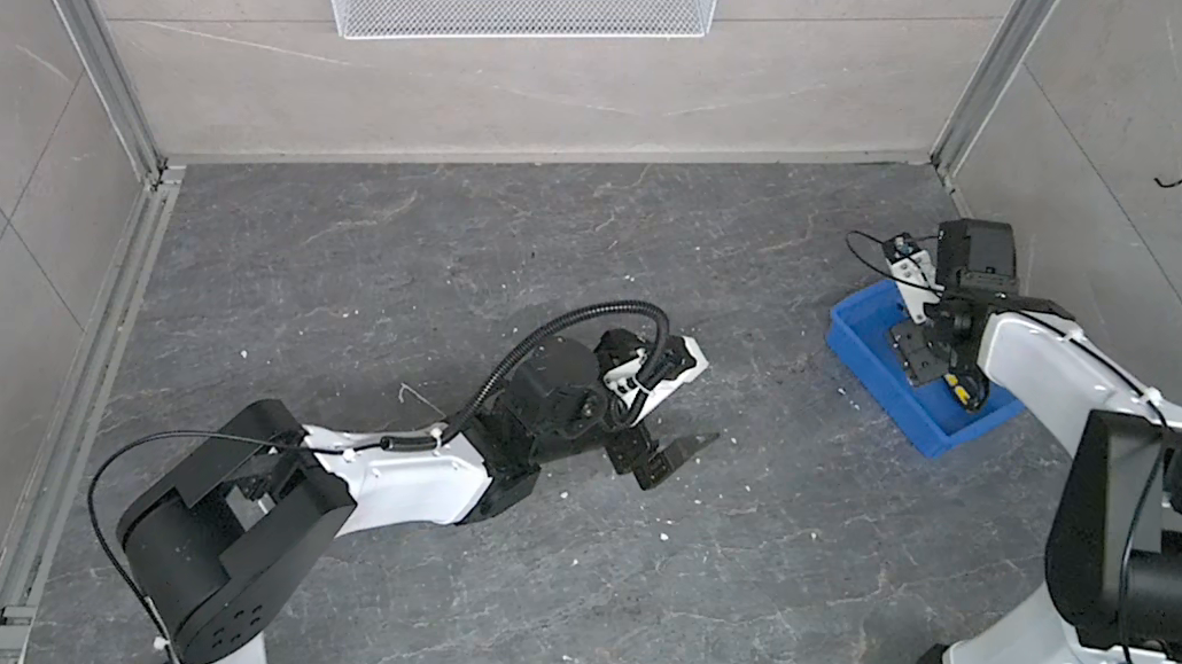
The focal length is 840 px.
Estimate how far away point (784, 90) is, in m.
1.19
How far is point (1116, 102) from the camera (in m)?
0.95
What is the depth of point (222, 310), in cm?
107.1
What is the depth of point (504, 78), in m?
1.16
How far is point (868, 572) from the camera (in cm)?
86.1
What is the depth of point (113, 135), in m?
1.18
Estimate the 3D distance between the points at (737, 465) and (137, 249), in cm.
85.5
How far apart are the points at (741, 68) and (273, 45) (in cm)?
63.5
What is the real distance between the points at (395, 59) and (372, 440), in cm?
69.9
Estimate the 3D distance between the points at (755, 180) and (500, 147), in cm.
37.8
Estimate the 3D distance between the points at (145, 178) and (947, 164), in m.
1.21
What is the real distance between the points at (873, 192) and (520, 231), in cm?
51.5
